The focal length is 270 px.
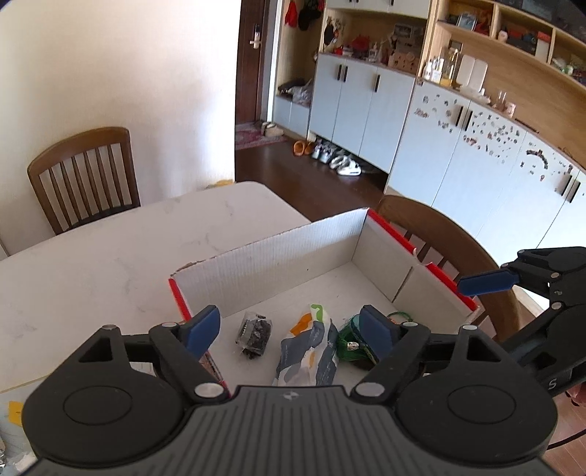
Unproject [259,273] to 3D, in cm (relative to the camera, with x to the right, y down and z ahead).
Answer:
(-3.8, 3.5, 32.8)

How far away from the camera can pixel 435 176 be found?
167.1 centimetres

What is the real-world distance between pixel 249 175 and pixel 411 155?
1.250m

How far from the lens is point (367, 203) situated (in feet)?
6.551

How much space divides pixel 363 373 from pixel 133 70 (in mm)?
1187

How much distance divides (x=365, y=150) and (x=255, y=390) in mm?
2266

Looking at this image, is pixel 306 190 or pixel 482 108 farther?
pixel 306 190

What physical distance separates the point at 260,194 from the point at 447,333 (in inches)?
17.13

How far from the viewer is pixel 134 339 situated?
83 mm

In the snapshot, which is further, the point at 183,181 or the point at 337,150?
the point at 337,150

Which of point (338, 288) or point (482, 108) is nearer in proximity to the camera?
point (338, 288)

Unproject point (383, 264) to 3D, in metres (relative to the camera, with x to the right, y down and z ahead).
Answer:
(0.134, 0.029, 0.383)

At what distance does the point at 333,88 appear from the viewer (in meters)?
2.063

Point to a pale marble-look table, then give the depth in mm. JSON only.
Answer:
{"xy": [92, 256], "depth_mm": 387}

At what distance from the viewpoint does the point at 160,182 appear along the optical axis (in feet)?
3.837

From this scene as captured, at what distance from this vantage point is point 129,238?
1.411 feet

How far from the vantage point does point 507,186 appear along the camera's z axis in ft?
4.134

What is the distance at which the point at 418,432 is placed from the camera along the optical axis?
0.137 ft
